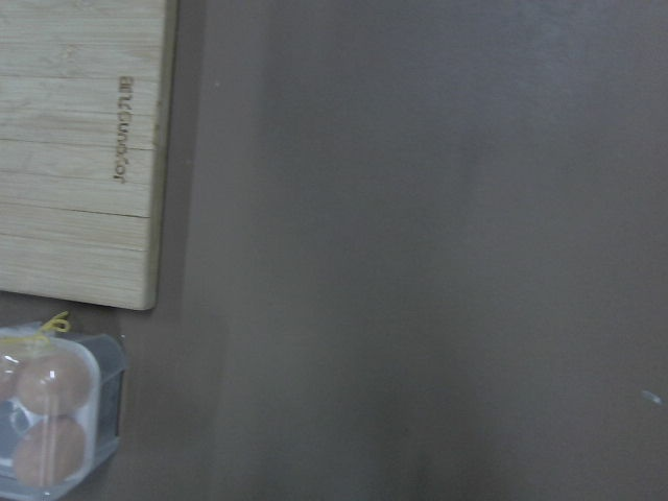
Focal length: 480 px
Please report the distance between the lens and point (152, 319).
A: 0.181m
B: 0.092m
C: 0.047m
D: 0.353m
D: 0.353m
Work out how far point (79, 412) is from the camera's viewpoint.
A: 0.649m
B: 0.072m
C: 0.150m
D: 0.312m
D: 0.312m
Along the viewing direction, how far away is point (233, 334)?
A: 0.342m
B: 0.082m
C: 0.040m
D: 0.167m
A: 0.342m
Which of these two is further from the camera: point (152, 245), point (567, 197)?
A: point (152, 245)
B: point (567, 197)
A: point (152, 245)
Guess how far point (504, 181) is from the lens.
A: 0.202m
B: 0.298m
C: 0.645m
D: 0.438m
B: 0.298m
